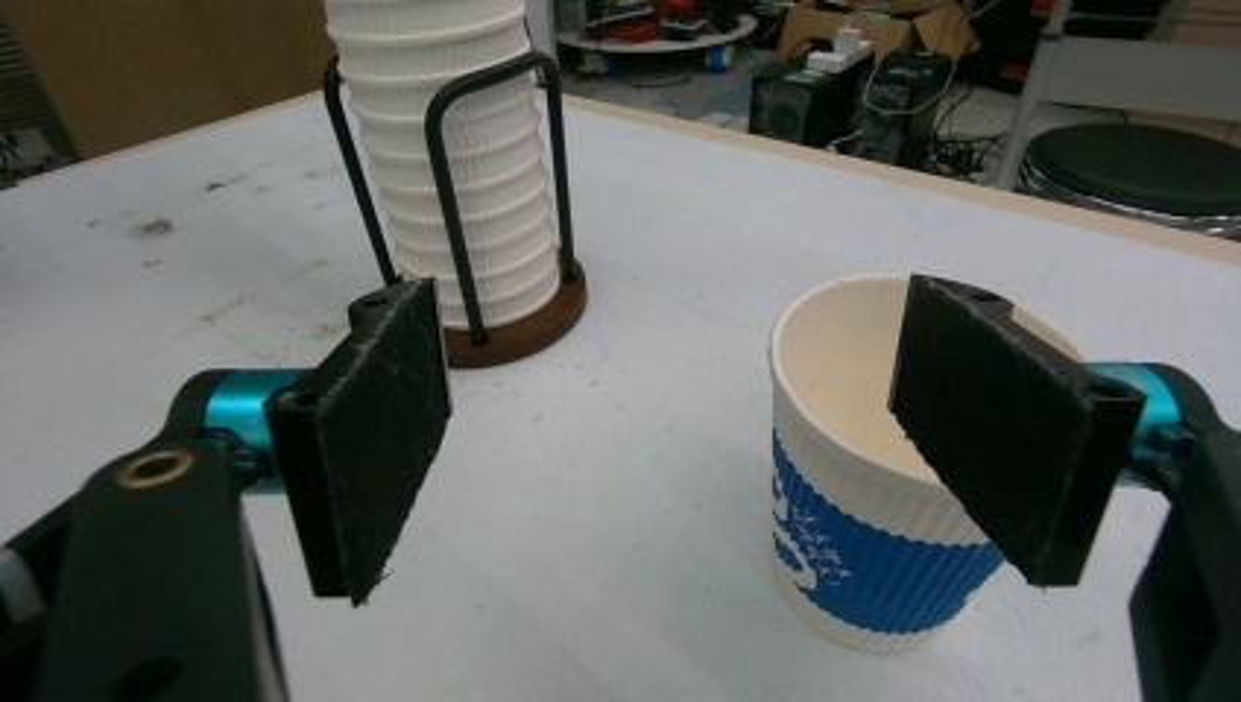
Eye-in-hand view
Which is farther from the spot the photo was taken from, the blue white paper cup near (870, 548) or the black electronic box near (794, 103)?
the black electronic box

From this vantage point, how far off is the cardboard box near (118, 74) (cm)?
approximately 156.9 centimetres

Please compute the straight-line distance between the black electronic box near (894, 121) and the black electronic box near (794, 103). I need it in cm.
approximately 27.2 centimetres

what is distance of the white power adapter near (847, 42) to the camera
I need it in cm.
approximately 160.9 centimetres

